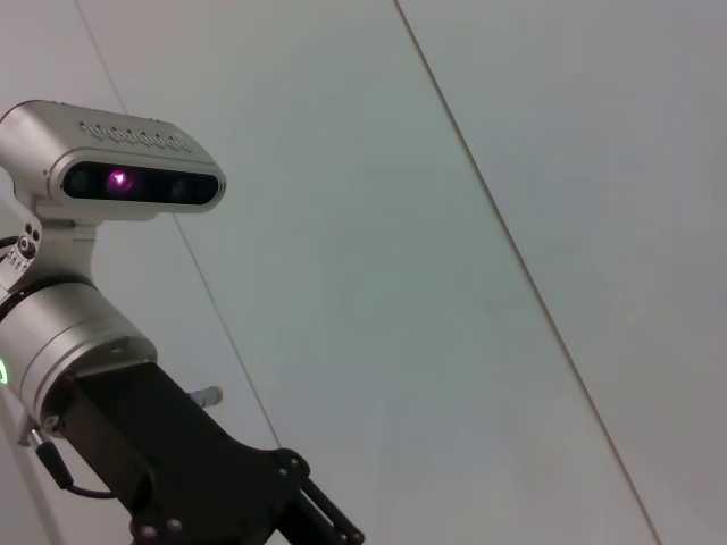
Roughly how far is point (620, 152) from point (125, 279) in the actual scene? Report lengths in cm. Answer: 66.6
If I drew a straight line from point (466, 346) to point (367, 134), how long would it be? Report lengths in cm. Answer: 19.5
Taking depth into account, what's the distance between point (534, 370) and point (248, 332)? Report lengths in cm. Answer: 34.6
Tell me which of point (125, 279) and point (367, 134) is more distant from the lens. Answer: point (125, 279)
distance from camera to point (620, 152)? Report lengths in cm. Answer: 44.4
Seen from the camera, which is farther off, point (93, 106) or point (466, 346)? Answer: point (93, 106)
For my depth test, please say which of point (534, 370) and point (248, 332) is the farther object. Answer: point (248, 332)
